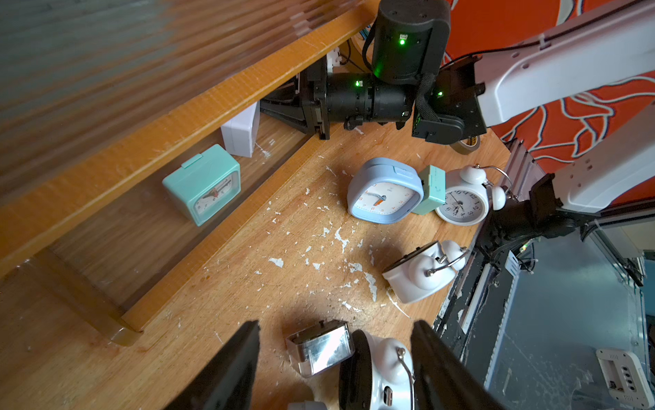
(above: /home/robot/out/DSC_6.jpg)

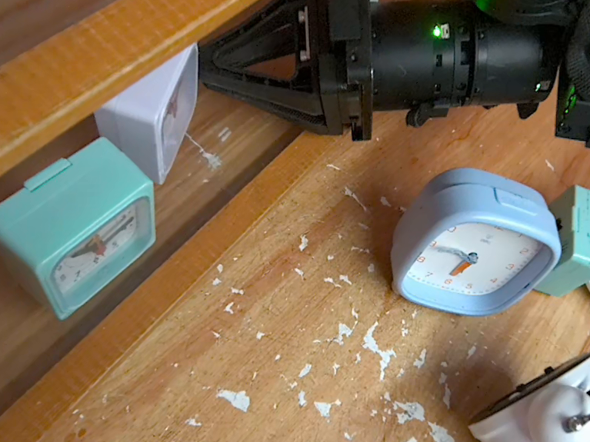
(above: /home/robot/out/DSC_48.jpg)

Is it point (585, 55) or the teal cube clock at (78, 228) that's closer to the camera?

the teal cube clock at (78, 228)

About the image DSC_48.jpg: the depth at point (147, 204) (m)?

0.242 m

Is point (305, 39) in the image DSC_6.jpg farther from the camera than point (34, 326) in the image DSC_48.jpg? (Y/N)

N

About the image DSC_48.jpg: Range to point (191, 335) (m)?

0.295 m

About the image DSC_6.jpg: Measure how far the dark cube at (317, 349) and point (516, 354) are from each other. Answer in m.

0.392 m

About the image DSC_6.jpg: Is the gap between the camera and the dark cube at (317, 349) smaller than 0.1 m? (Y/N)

N

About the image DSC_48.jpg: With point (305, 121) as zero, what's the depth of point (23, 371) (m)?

-0.056 m

